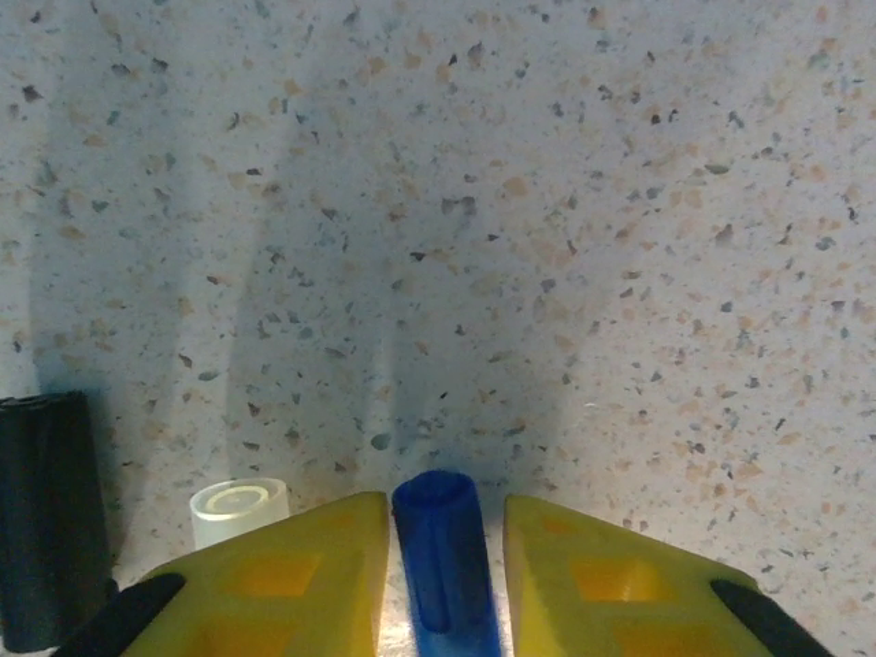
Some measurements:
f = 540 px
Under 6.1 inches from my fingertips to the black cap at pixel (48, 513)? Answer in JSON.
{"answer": true}
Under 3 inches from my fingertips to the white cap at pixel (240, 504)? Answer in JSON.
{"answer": true}
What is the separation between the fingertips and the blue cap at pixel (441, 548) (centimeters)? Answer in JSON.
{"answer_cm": 0.5}
